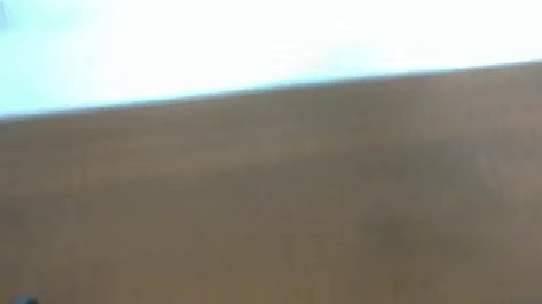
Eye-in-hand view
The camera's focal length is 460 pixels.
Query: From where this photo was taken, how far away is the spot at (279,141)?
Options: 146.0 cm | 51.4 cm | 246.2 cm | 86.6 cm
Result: 51.4 cm
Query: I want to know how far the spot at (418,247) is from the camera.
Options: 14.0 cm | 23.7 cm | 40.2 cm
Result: 40.2 cm
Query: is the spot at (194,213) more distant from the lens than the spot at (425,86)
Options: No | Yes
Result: No
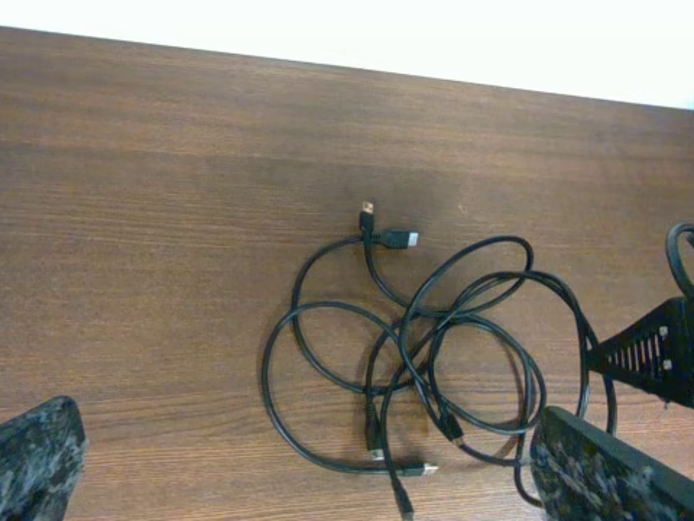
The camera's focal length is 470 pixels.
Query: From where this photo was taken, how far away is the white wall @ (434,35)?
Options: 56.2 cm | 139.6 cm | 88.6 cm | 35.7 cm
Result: 56.2 cm
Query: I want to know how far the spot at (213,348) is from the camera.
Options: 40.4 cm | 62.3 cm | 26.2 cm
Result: 40.4 cm
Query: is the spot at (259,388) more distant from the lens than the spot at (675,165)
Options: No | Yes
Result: No
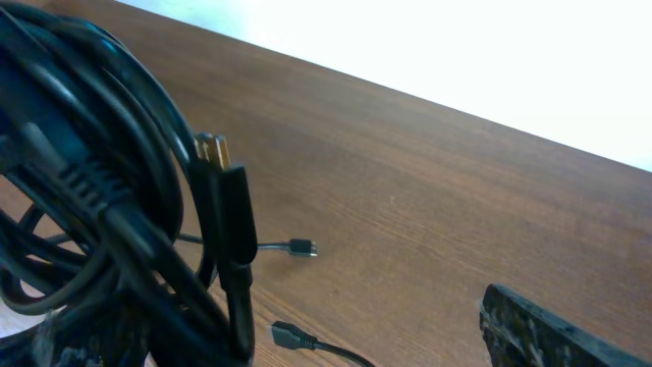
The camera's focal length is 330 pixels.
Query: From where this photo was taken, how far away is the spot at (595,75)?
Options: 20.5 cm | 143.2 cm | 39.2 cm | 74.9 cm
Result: 39.2 cm
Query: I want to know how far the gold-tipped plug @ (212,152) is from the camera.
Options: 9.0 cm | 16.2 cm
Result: 9.0 cm
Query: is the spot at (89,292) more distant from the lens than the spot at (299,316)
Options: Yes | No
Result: No
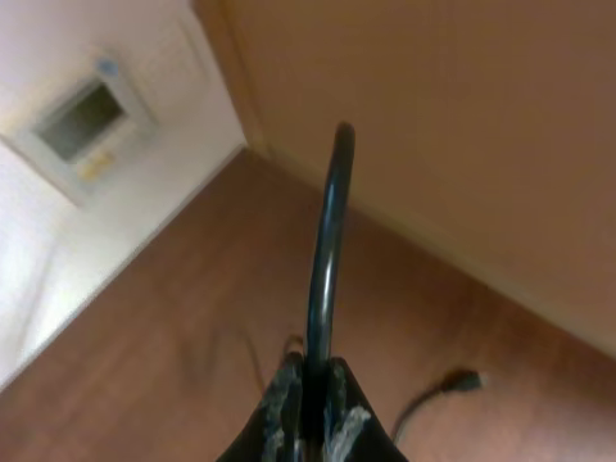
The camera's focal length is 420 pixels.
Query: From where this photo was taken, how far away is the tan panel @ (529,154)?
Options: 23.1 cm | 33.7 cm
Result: 33.7 cm
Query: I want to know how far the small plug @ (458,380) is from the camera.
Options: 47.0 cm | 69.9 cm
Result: 47.0 cm
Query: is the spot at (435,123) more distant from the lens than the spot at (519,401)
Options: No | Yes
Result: No
